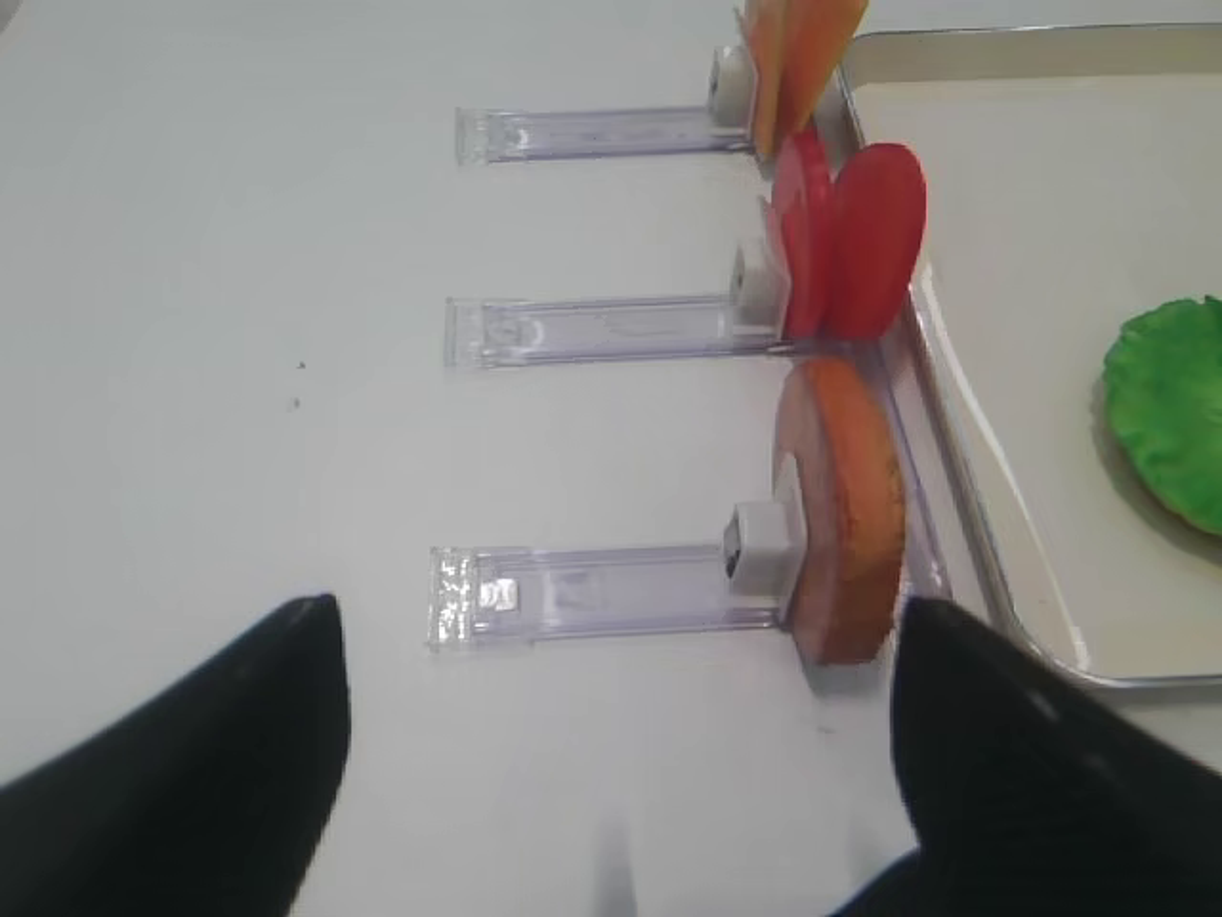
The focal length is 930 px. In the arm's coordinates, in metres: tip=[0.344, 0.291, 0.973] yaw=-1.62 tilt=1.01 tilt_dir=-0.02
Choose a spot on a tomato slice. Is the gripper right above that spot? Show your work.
Tomato slice: pixel (881, 186)
Going straight down, the gripper lands at: (639, 907)
Offset right in the image ≈ 0.100 m
Offset up in the image ≈ 0.234 m
Image right, in the arm's axes = (cos(yaw), sin(yaw)) = (cos(-1.62), sin(-1.62)) = (-0.049, -0.999)
Image up, in the arm's axes = (-sin(yaw), cos(yaw)) = (0.999, -0.049)
Move = offset right · image right + offset up · image up = 0.100 · (-0.049, -0.999) + 0.234 · (0.999, -0.049) = (0.229, -0.111) m
Goal = tip + move = (0.344, 0.291) + (0.229, -0.111) = (0.573, 0.180) m
Distance to move = √(0.229² + (-0.111)²) = 0.254 m
Lined up (within 0.02 m)? 0.254 ≥ 0.02, so no
